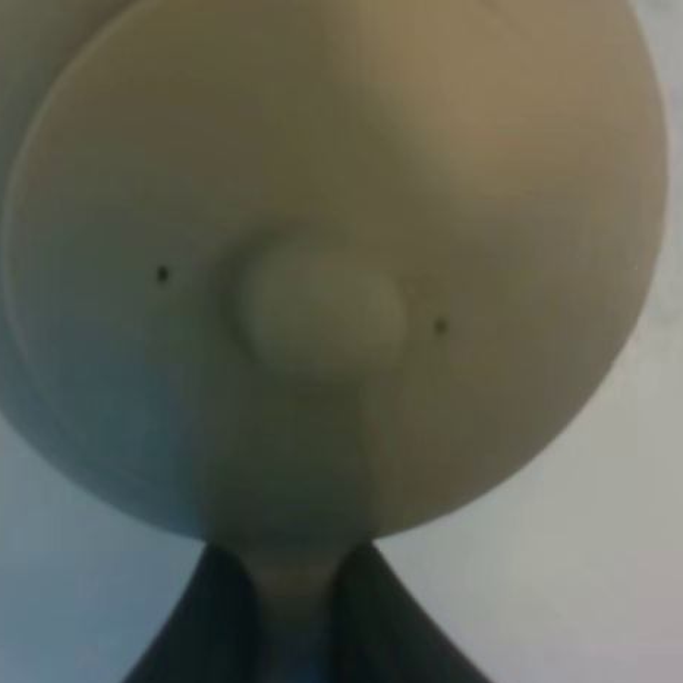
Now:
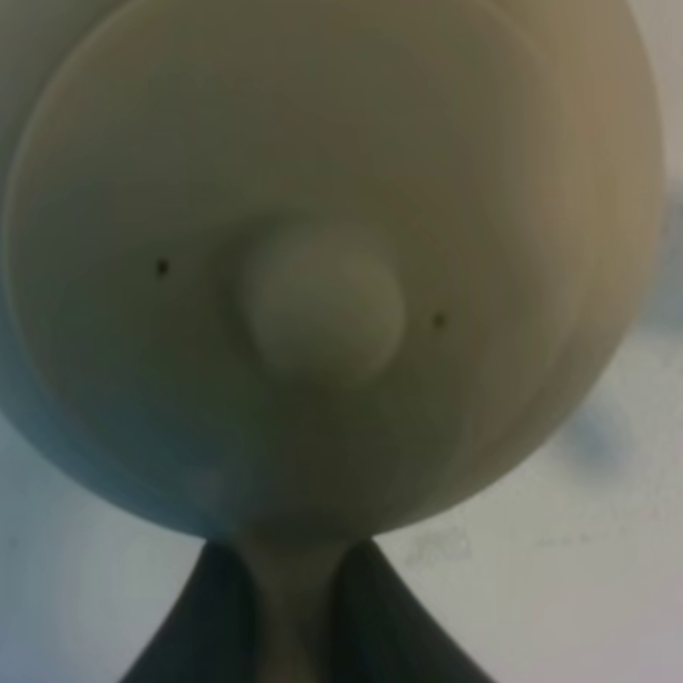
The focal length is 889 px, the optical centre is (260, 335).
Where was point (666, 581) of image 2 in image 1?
[571, 437]
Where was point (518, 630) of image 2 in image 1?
[494, 494]
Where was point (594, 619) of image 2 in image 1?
[537, 473]
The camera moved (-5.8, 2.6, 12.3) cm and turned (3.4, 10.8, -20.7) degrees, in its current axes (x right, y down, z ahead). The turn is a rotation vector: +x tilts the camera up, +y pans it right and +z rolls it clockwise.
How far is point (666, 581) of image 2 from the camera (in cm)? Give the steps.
Match in image 1: (571, 437)
Lens distortion: small
With the camera's turn undone = (571, 437) rotated by (-3.4, -10.8, 20.7) degrees = (336, 556)
Shift in x = 336 - 666 = -330 px
Pixels from centre = 336 - 260 = 76 px
Depth = (focal length * move right - pixels from centre * move ahead) / shift = (889 * (-5.8) - 76 * 12.3) / (-330) = (-5156.2 - 934.8) / (-330) = -6091 / (-330) = 18.5 cm
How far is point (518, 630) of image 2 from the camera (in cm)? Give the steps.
Match in image 1: (494, 494)
Lens distortion: small
With the camera's turn undone = (494, 494) rotated by (-3.4, -10.8, 20.7) degrees = (248, 586)
Shift in x = 248 - 518 = -270 px
Pixels from centre = 248 - 260 = -12 px
Depth = (focal length * move right - pixels from centre * move ahead) / shift = (889 * (-5.8) - (-12) * 12.3) / (-270) = (-5156.2 - (-147.6)) / (-270) = -5008.6 / (-270) = 18.6 cm
